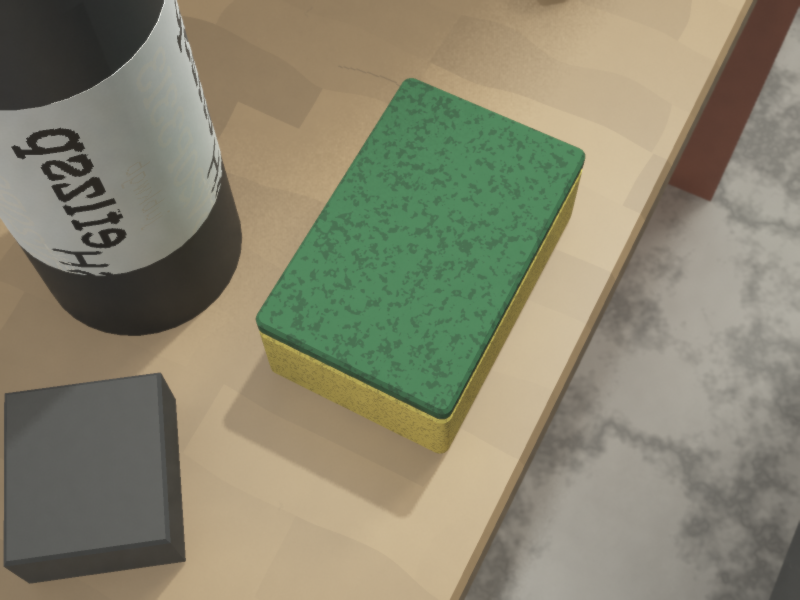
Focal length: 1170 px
How much more distant from the viewpoint is point (200,62) than point (35,541)? Use inches. Answer in a sentence.
The range offset of point (200,62) beyond point (35,541) is 3.5 inches.
How far off is point (55,235) from whoever took this picture? Use inches. Answer in a sentence.
Seen from the camera, point (55,235) lies at a depth of 11.1 inches.
Estimate the camera's range to the block at pixel (92,479). Use inches. Answer in a sentence.
The block at pixel (92,479) has a depth from the camera of 11.7 inches.
Between the sponge at pixel (421,263) and point (83,160), what's closest to the camera? Answer in a sentence.
Measured from the camera, the closer of the sponge at pixel (421,263) and point (83,160) is point (83,160).
Say the depth of point (680,510). Use inches. Answer in a sentence.
Measured from the camera, point (680,510) is 47.1 inches away.
What's the camera's distance to point (526,95)? Use inches. Answer in a sentence.
In this image, the depth of point (526,95) is roughly 14.6 inches.
